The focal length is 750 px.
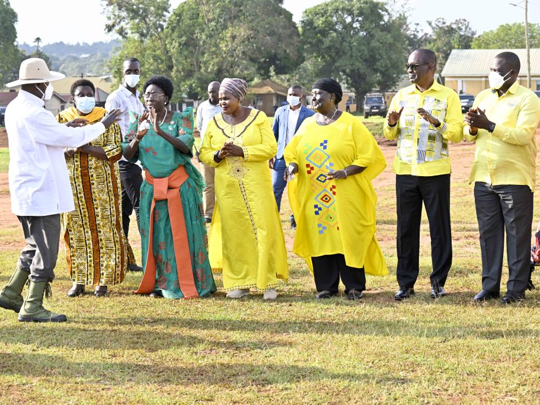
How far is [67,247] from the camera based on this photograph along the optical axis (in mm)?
7174

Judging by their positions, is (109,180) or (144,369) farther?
(109,180)

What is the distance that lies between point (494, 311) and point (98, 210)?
3.69 m

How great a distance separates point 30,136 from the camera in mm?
5854

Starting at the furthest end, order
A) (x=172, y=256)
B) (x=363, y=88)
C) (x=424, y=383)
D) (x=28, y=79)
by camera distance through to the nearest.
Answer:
(x=363, y=88), (x=172, y=256), (x=28, y=79), (x=424, y=383)

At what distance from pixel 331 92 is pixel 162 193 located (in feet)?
5.92

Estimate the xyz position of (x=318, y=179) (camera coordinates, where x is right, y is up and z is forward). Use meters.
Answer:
(0.44, 0.21, 6.81)

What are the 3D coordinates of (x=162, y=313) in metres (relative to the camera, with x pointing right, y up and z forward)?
(-0.92, -0.95, 6.45)

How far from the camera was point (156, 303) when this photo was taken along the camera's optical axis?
681 cm

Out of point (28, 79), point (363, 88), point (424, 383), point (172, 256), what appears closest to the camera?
point (424, 383)

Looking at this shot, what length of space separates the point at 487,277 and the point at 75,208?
150 inches

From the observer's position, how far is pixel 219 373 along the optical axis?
4942 mm

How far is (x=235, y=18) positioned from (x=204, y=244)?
5205 cm

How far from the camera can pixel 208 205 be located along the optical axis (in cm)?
1173

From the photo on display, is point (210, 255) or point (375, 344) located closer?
point (375, 344)

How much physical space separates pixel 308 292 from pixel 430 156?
173cm

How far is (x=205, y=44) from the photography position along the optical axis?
182ft

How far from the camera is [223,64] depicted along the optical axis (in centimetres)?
5435

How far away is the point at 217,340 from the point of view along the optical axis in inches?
223

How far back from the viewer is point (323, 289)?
6.98 m

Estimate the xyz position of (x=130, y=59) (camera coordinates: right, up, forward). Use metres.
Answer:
(-1.62, 1.66, 8.74)

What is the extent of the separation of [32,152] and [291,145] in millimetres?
2306
